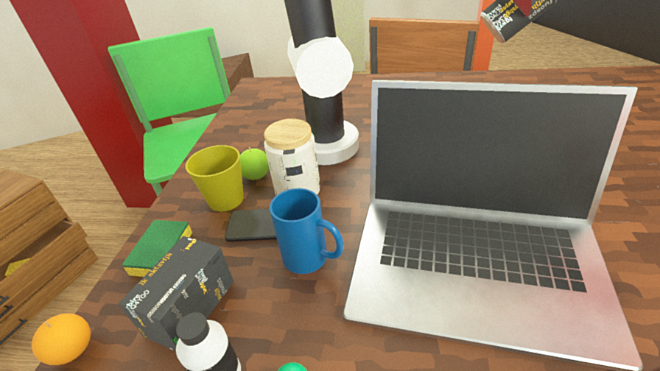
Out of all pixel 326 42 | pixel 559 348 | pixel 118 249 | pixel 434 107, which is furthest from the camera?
pixel 118 249

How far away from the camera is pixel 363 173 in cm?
73.4

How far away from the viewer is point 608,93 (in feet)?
1.602

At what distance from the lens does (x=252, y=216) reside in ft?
2.143

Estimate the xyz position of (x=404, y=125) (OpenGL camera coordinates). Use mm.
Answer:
(111, 90, -575)

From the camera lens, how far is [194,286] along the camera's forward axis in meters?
0.479

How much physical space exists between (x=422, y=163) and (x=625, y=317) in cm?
31.4

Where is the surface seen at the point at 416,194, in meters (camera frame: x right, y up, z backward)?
(0.140, -0.015, -0.621)

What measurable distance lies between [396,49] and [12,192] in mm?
1590

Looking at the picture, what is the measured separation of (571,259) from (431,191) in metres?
0.212

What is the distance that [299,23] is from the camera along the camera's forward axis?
24.37 inches

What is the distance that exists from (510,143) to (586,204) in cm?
14.7

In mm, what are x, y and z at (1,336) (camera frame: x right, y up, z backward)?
(-1257, -579, -1464)

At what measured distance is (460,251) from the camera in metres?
0.553

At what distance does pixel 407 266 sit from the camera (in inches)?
21.24

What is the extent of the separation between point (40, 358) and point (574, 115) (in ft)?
2.409

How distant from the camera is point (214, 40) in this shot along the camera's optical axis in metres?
1.649

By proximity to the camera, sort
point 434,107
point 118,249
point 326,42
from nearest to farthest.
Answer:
point 434,107, point 326,42, point 118,249

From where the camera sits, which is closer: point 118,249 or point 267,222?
point 267,222

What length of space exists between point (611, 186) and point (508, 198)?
0.701 feet

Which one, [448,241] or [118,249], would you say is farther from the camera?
[118,249]

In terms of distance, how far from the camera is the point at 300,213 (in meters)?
0.573
